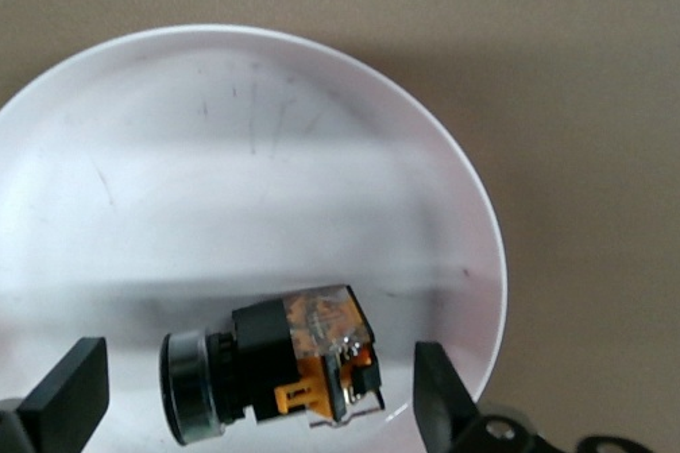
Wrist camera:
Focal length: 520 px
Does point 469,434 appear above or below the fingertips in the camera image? below
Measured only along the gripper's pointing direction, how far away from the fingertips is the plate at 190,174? 0.7 in
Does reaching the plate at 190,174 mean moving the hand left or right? left
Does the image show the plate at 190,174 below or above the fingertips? above
